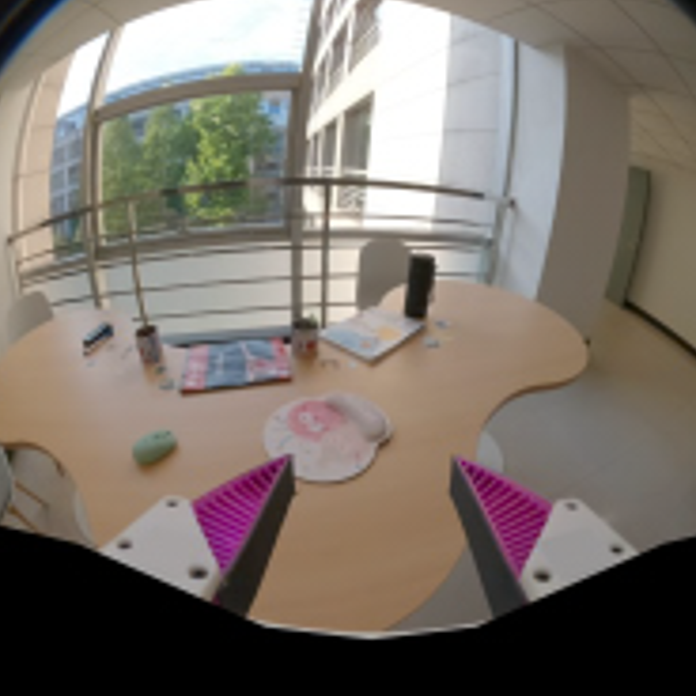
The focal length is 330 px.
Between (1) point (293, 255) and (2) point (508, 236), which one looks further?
(2) point (508, 236)

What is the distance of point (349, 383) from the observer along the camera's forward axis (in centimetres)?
77.6

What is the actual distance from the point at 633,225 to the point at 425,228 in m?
3.61

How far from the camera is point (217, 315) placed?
219.4 centimetres

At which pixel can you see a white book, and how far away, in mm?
[372,330], 977 mm

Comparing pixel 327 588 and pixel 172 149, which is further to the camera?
pixel 172 149

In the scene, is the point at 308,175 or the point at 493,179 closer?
the point at 308,175

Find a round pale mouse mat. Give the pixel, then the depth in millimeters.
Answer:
(327, 440), 612 millimeters

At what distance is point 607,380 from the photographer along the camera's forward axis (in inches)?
82.47

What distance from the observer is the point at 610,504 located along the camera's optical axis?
1.12m

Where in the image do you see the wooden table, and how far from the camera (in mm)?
[402,542], 432 mm

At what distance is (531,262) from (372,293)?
1.25m

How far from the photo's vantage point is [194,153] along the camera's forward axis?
164.3 cm

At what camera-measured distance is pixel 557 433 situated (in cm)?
163.6

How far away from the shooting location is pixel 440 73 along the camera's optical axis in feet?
6.96

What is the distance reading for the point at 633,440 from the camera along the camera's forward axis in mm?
1478

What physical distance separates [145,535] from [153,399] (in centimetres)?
72.1

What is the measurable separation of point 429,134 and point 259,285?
194.2 cm

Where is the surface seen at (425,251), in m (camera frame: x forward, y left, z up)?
(2.376, -0.578, 0.728)

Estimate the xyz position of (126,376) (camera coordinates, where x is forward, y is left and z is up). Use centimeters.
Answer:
(73.5, 59.4, -7.9)
